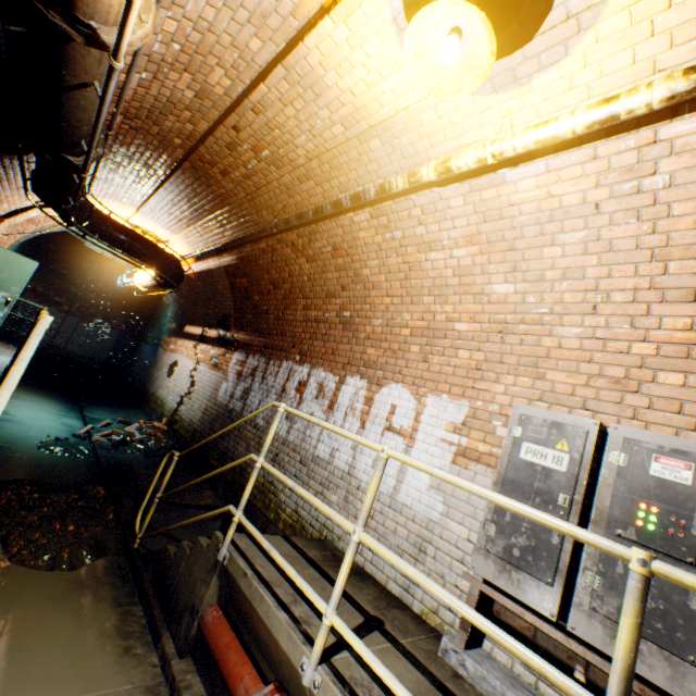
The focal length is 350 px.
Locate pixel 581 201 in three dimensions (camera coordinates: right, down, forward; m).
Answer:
(1.71, -1.07, 2.56)

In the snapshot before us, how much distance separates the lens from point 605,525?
2162mm

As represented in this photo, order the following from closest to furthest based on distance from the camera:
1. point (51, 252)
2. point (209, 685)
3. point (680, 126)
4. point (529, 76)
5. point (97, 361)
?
point (680, 126) → point (529, 76) → point (209, 685) → point (51, 252) → point (97, 361)

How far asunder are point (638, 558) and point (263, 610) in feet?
7.28

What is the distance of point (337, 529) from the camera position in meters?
3.93

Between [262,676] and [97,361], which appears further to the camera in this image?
[97,361]

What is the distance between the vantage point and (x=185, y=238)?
791 cm

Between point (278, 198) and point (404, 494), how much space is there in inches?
161

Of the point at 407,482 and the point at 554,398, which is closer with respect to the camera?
the point at 554,398

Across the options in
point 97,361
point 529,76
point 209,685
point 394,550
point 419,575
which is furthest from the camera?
point 97,361

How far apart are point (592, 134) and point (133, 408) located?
38.4 feet

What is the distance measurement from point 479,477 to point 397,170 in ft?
9.80

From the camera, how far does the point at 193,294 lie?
9.84m

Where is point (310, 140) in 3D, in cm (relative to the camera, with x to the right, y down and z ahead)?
(-38, -208, 349)

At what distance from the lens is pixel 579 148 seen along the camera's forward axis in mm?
2402

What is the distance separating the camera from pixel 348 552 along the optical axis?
6.72 ft

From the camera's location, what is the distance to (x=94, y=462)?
6.29 m

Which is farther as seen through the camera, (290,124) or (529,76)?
(290,124)

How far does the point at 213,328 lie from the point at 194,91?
5969mm

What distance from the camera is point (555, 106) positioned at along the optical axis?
2.34 meters

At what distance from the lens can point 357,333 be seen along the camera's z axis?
476 centimetres

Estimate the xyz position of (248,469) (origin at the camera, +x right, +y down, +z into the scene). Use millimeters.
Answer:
(-1593, 1941, 5570)

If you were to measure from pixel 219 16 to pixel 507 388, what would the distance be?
3760 millimetres
